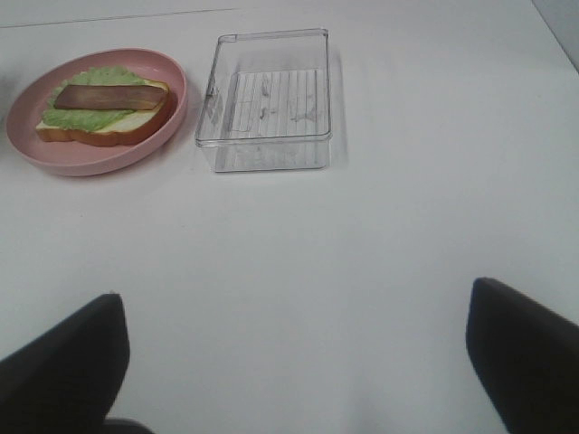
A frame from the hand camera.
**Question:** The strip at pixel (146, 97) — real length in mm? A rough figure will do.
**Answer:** Looks like 120mm.

